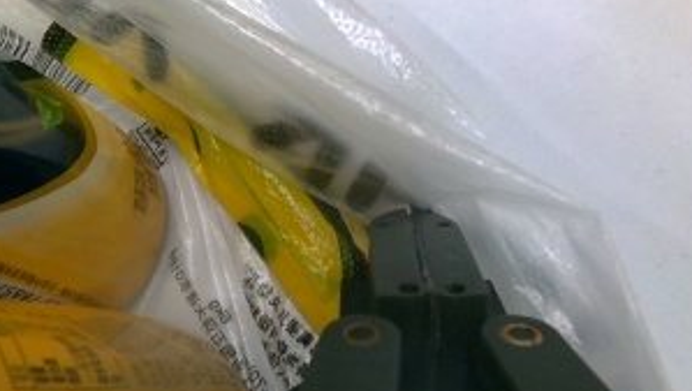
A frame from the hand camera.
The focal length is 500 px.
**Question:** Where in the image do you see any bag, and how far from the camera (in inches)?
**Answer:** (362,119), 4 inches

